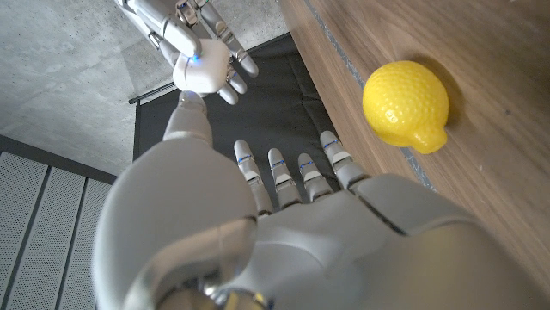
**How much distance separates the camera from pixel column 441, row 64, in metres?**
0.151 metres

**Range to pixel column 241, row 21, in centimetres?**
80.4 centimetres

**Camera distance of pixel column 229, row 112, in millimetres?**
746 millimetres

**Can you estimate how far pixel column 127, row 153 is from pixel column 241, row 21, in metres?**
1.068 metres

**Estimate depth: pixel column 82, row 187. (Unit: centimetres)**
120.6 centimetres

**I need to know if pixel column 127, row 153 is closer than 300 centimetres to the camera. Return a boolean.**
true

